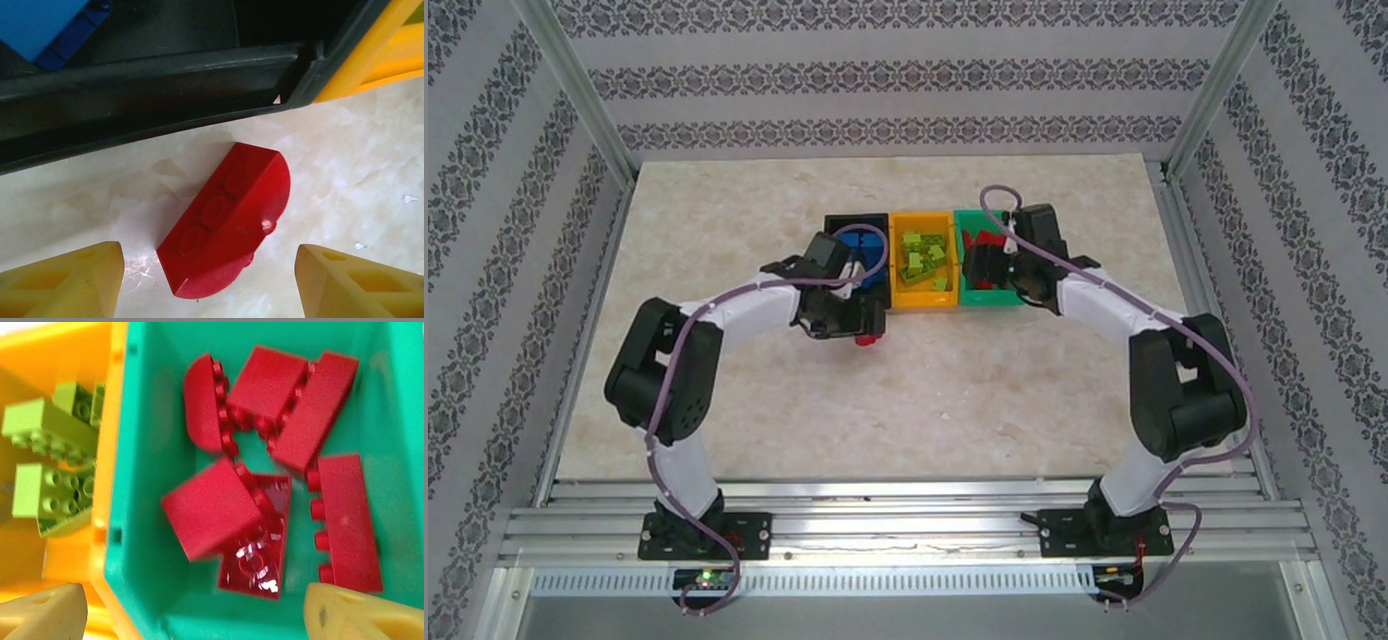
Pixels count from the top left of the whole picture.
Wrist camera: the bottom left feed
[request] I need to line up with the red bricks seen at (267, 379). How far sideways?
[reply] 4.1 cm to the right.
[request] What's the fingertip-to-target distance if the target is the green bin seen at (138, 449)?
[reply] Close to 7.0 cm.
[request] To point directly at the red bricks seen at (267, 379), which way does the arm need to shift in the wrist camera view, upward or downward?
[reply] The answer is up.
